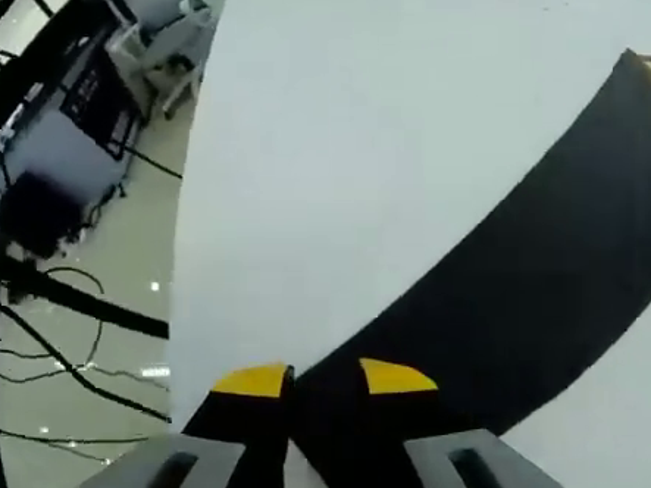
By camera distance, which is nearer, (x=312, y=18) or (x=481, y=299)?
(x=481, y=299)

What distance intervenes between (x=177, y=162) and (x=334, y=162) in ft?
5.26

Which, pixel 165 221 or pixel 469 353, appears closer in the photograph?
pixel 469 353

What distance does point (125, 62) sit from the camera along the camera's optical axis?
54.29 inches

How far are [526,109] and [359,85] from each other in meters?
0.15

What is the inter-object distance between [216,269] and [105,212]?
1948mm

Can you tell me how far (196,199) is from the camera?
26.3cm

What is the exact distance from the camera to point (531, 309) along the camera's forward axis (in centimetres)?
15.0

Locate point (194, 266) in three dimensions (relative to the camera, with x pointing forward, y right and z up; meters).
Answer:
(0.233, -0.104, -0.019)

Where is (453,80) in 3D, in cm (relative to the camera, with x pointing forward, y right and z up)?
(23.1, 11.4, 14.1)

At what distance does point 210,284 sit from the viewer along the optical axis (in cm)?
22.2

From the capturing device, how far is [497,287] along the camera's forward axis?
0.16 m

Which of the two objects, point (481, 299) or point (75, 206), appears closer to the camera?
point (481, 299)

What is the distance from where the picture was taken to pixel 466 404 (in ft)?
0.46

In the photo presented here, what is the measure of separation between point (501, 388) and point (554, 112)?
0.701 ft

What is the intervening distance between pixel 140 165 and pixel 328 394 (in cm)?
201.2

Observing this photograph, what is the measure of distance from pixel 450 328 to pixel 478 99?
18.3cm

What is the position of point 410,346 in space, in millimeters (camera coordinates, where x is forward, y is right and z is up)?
(165, 48, -58)

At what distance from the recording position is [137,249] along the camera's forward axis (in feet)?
4.62

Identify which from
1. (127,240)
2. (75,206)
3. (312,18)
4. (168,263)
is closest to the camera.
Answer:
(312,18)

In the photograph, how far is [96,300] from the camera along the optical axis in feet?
1.29

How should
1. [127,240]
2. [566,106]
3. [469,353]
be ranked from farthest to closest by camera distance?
[127,240] > [566,106] > [469,353]

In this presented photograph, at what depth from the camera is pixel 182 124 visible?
1.69 meters
